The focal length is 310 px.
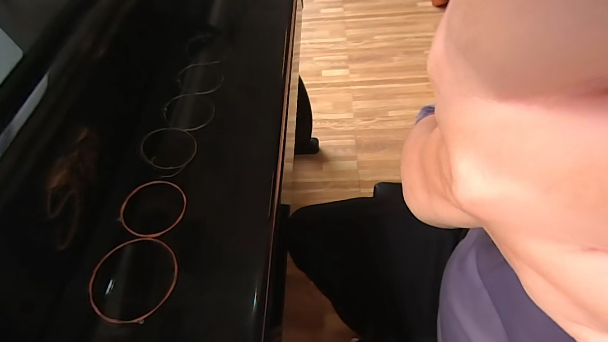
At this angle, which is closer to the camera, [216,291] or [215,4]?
[215,4]

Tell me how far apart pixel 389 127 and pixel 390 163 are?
0.211 meters

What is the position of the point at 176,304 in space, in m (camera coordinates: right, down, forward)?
(-0.418, 0.437, 1.006)

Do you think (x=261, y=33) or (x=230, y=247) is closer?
(x=261, y=33)

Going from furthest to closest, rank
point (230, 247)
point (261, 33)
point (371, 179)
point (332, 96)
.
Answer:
point (332, 96), point (371, 179), point (230, 247), point (261, 33)

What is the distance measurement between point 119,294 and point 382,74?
4.829 feet

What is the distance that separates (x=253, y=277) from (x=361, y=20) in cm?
160.5

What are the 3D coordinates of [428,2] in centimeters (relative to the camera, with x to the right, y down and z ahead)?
(80.4, -108.9, 197.8)

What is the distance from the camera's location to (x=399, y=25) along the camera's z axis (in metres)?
1.813

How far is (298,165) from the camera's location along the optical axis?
129.8 centimetres

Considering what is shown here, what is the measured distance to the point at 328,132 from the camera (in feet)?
4.614

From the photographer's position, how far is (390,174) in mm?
1256

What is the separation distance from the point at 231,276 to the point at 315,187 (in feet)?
1.503

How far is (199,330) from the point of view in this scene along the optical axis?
1.036m

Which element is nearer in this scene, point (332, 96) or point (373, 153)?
point (373, 153)

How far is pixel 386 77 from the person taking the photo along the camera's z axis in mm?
1583

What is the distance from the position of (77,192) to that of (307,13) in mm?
1864

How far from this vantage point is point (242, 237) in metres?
1.083

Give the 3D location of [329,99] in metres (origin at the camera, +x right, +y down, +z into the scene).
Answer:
(0.129, -0.357, 1.521)

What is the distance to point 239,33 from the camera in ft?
3.141

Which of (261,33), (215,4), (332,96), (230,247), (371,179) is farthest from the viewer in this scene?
(332,96)

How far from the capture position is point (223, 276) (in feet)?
3.462

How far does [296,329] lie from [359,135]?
2.720 feet
